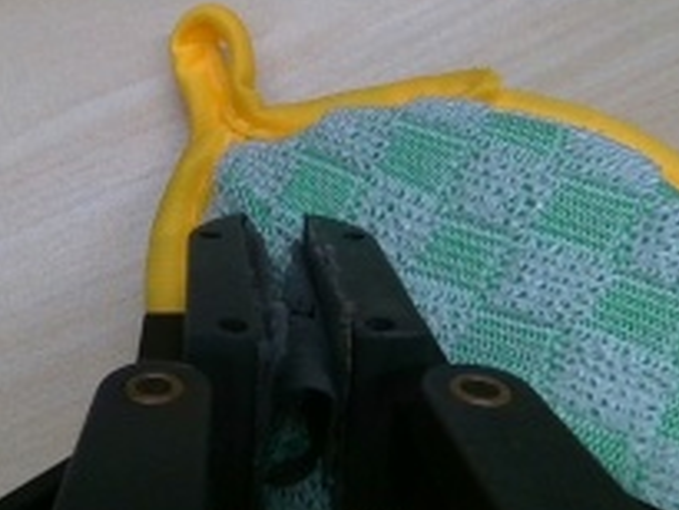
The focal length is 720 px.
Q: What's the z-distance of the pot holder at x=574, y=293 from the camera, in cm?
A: about 10.3 cm
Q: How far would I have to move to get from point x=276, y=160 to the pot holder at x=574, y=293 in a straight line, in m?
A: about 0.047 m
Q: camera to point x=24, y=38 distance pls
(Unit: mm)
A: about 144 mm
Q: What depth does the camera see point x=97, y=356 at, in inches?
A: about 5.1 in
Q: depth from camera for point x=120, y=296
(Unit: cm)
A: about 13.3 cm
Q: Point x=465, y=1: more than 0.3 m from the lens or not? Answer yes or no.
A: no
